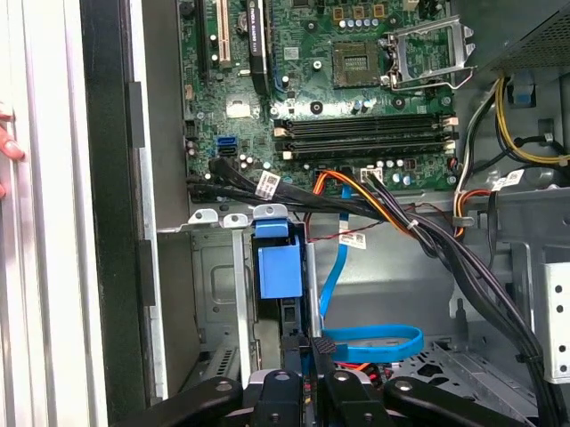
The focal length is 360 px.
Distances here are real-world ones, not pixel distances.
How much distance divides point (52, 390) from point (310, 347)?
319 millimetres

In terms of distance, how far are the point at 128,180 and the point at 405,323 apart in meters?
0.284

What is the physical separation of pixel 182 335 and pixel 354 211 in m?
0.162

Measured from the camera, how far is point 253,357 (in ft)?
0.607

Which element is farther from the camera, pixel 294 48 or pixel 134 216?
pixel 294 48

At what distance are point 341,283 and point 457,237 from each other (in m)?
0.111

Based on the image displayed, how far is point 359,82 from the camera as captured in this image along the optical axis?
1.045 ft

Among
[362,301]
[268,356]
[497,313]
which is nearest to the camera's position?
[268,356]

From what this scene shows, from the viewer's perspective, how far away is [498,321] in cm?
21.1

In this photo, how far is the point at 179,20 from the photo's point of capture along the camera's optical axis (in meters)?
0.321

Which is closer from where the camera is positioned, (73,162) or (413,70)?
(413,70)

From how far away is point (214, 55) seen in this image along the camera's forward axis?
31.0 centimetres

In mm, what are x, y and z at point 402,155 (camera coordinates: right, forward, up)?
(107, 317, 56)

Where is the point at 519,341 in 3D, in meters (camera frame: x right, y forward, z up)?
(0.140, 0.207, -0.073)

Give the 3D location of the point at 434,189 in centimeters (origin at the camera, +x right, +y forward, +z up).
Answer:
(14.1, 32.8, 2.6)

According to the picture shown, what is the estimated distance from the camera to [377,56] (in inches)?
12.55

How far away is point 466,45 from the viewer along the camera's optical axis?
29.4 cm

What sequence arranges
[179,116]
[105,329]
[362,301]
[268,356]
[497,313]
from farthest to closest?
[362,301] → [179,116] → [497,313] → [268,356] → [105,329]

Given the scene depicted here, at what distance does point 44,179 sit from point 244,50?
0.753 ft

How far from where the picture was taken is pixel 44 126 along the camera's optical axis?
34.1 cm

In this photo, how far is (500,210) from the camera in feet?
0.861

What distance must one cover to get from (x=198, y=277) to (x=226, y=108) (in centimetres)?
15.8
